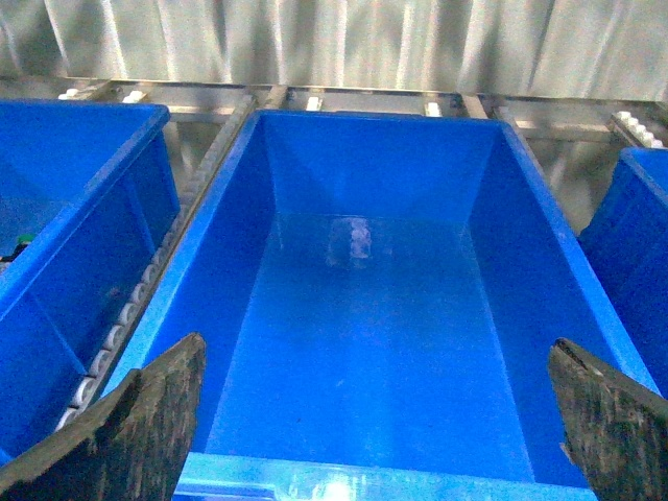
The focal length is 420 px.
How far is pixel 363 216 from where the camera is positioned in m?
0.697

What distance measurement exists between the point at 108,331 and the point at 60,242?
137 millimetres

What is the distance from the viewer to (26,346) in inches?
14.15

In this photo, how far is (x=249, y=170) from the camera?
56.0cm

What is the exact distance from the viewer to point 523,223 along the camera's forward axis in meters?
0.479

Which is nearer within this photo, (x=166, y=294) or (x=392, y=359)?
(x=166, y=294)

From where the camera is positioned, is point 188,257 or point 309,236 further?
point 309,236

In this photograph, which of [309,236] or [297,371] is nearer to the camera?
[297,371]

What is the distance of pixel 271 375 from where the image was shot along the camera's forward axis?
0.466 meters

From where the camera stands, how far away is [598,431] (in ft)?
0.276

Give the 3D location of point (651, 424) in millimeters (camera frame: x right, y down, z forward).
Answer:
(56, 30, 73)

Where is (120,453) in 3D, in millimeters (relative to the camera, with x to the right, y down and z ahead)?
(-35, 33, 69)

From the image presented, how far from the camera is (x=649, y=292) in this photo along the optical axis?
44.3cm

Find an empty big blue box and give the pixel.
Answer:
[376, 117]

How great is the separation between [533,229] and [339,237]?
0.971ft

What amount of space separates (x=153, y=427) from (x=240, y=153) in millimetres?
493

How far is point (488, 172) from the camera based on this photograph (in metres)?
0.615

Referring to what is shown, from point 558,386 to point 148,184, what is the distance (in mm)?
564
